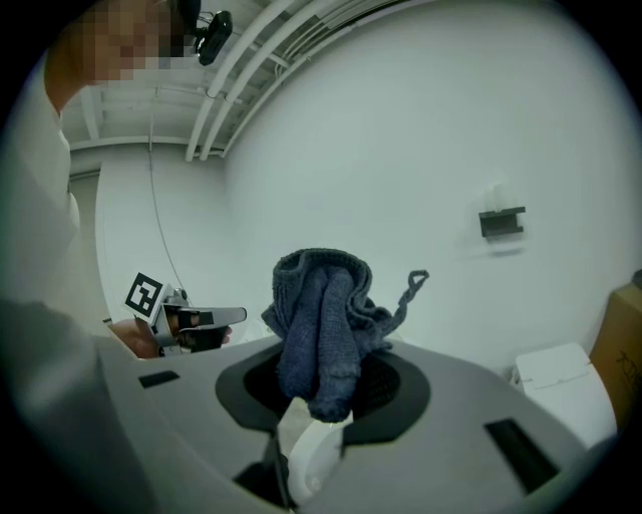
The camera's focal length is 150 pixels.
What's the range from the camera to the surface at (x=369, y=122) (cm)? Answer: 60.6cm
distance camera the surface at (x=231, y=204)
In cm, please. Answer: 161.4cm
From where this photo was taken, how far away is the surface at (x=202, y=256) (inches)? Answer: 56.4in
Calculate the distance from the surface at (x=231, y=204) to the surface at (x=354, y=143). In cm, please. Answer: 158.6cm
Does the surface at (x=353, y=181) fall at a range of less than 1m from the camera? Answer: yes
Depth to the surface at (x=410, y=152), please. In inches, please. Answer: 21.4in
